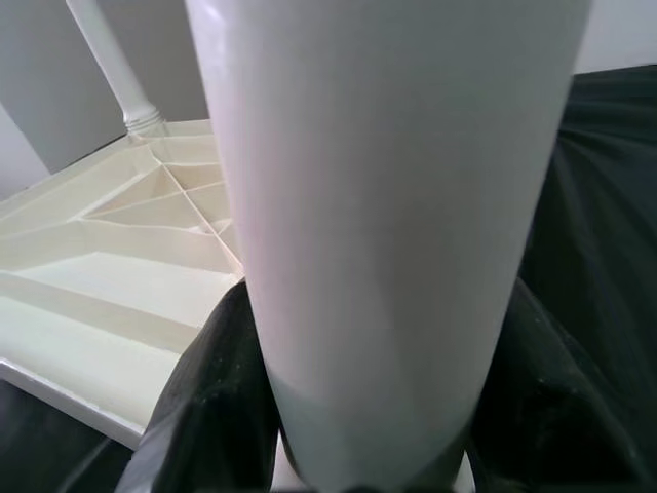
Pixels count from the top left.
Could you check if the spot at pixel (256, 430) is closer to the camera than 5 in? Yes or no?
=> Yes.
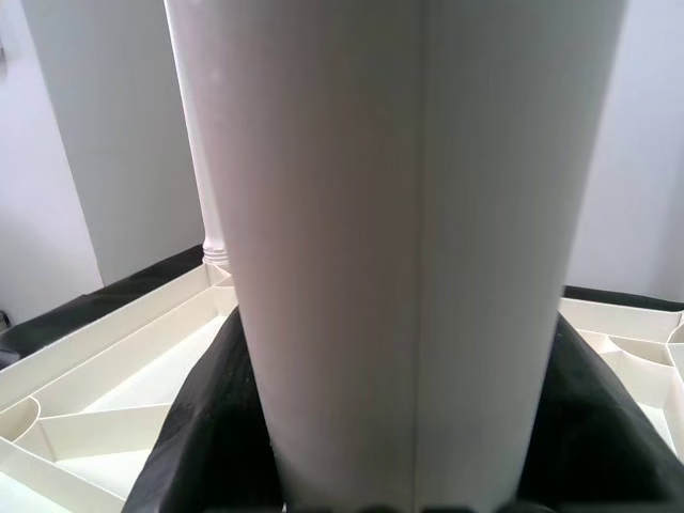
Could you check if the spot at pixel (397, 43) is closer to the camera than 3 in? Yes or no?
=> Yes.
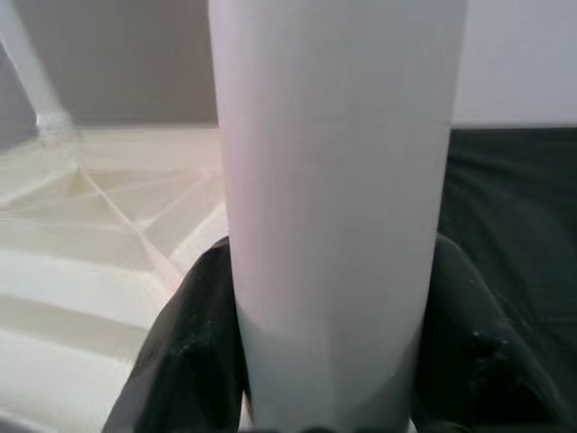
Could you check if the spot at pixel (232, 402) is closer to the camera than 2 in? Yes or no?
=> No.
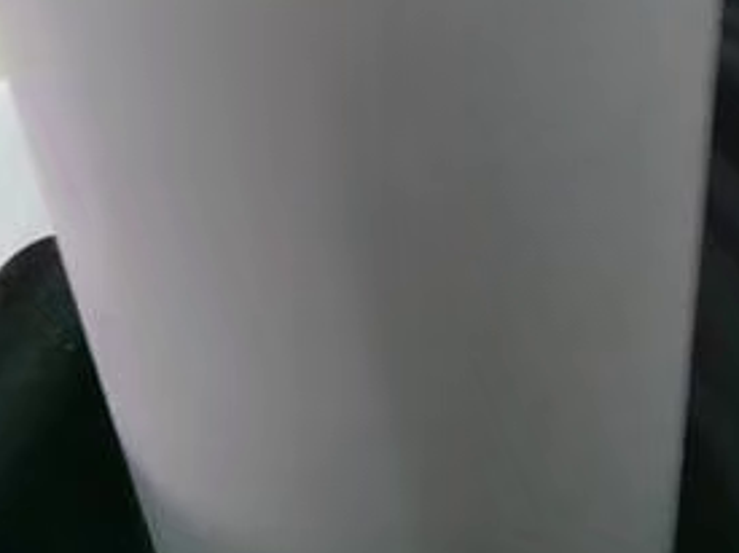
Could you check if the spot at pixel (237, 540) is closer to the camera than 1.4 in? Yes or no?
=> No.
